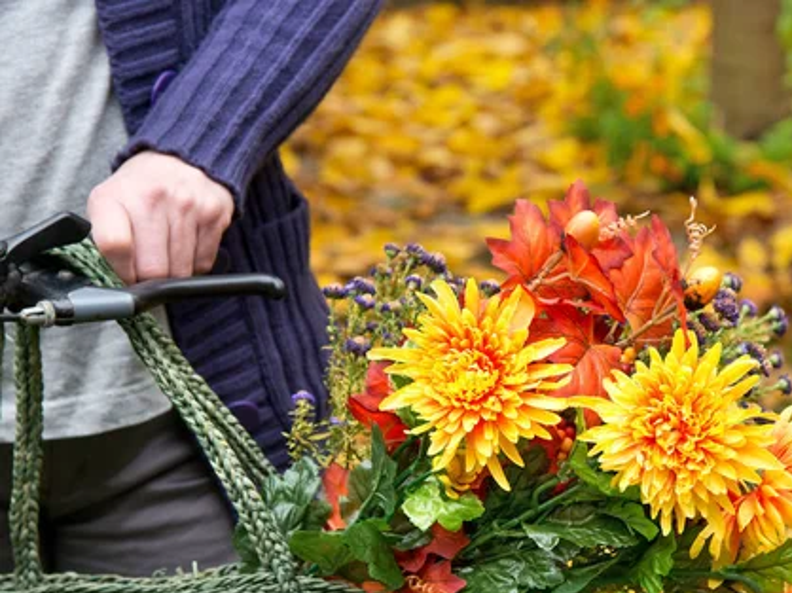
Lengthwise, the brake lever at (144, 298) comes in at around 15 cm.
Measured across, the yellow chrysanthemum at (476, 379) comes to 12 cm.
